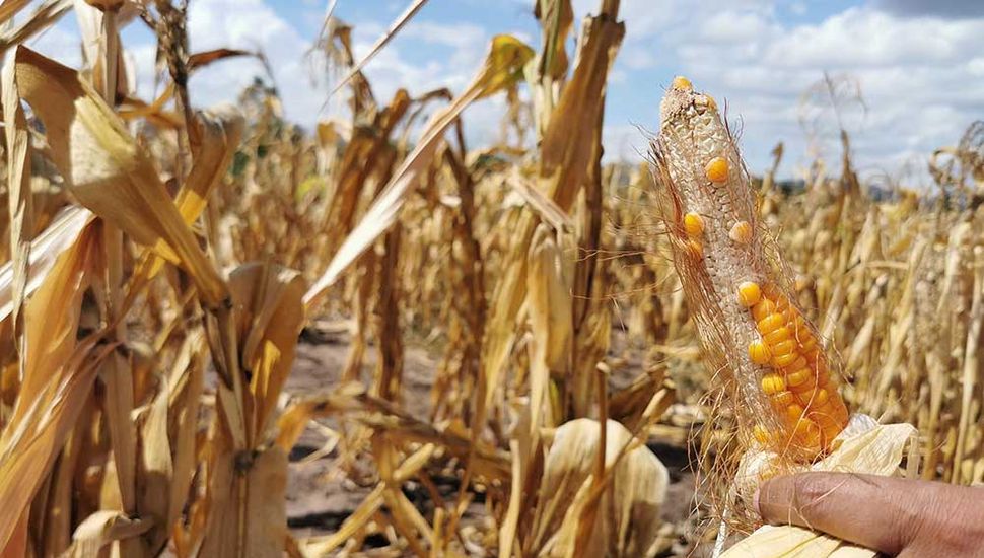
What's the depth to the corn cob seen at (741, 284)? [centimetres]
49.7 cm

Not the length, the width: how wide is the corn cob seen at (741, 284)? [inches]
1.4 in

